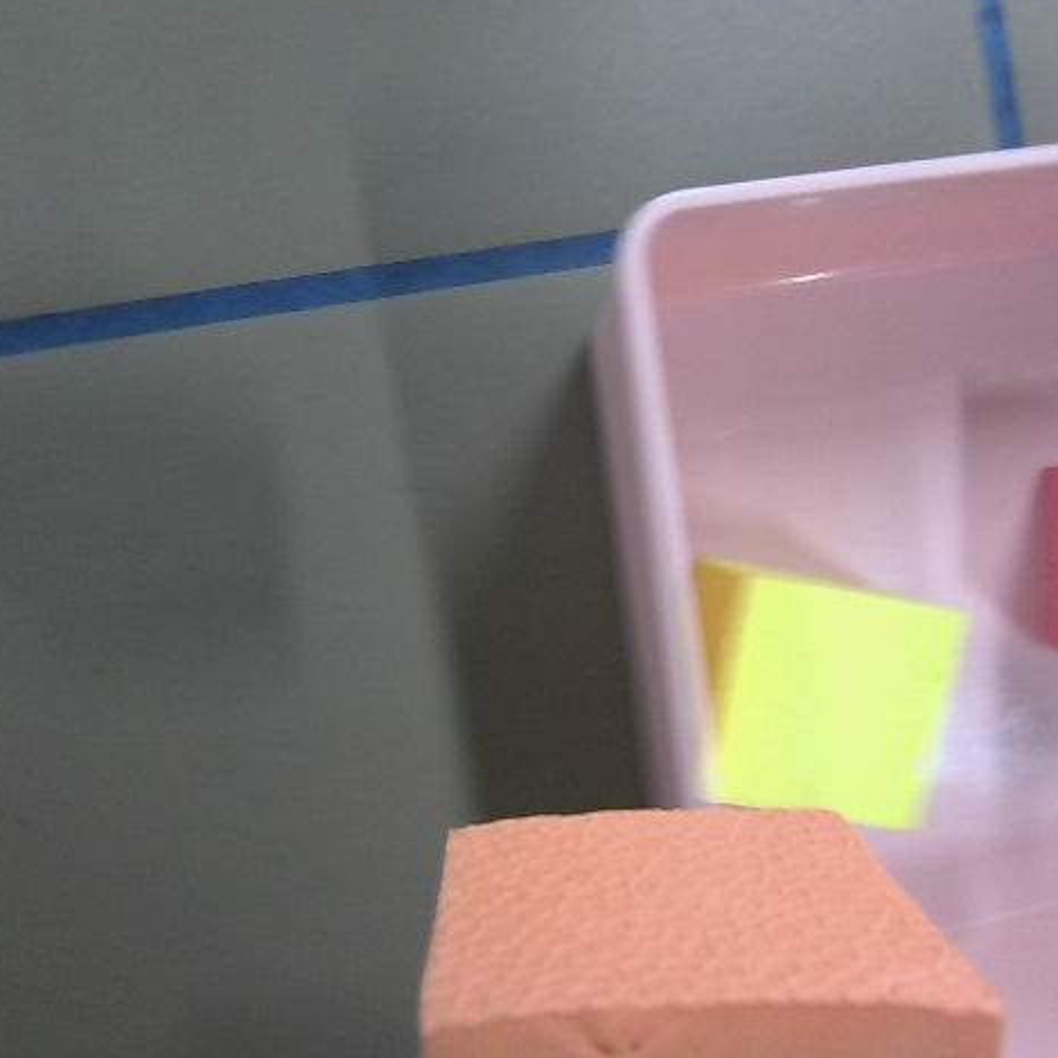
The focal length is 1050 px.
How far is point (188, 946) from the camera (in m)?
0.317
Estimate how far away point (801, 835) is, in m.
0.131
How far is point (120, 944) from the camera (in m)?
0.314
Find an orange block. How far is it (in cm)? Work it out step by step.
Pixel: (711, 935)
Edge pixels: (434, 932), (939, 932)
Apparent span = 939 - 434 = 505 px
True span ≈ 5.4 cm
Distance from the camera = focal length × true span / apparent span = 1050 × 5.4 / 505 = 11.2 cm
